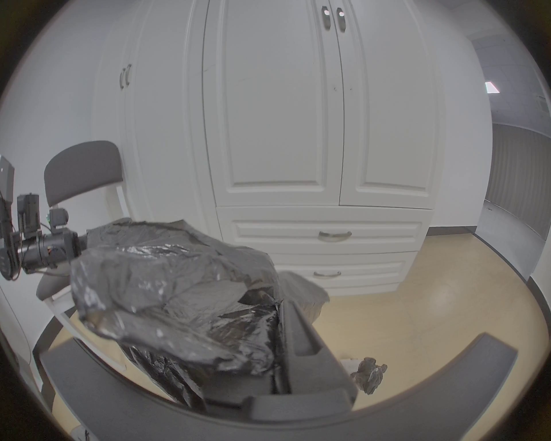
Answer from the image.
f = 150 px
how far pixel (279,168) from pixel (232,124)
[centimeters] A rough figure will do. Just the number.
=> 19
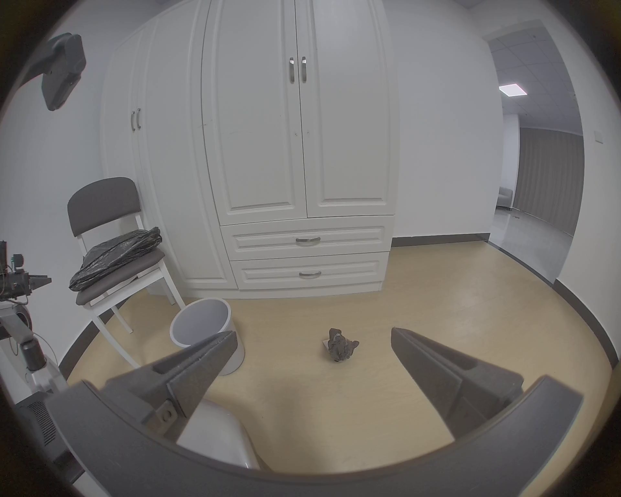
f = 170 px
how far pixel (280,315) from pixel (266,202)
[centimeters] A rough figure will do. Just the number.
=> 54
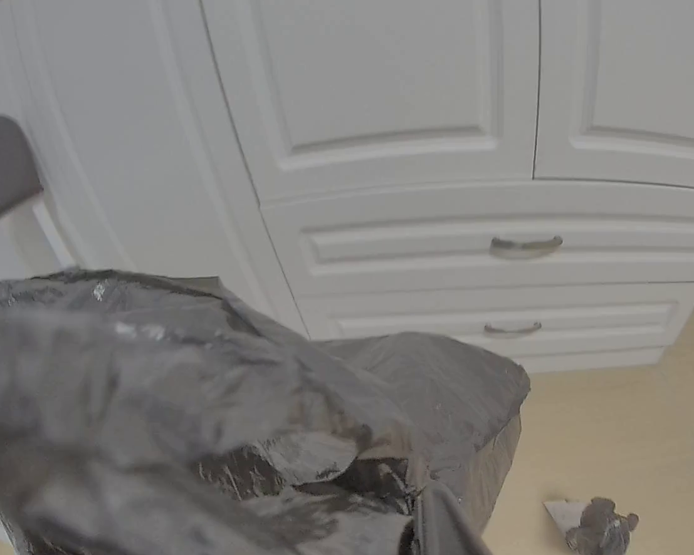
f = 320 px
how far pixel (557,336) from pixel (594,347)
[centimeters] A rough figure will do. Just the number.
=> 11
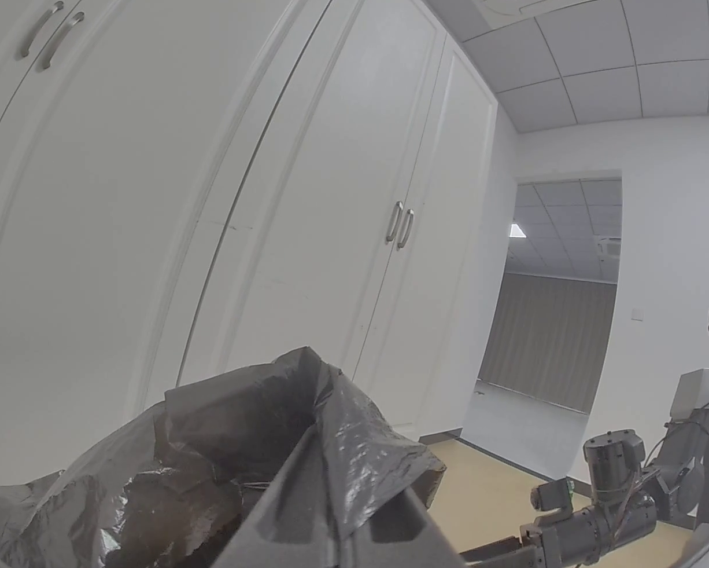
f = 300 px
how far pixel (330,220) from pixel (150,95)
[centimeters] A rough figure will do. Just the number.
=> 40
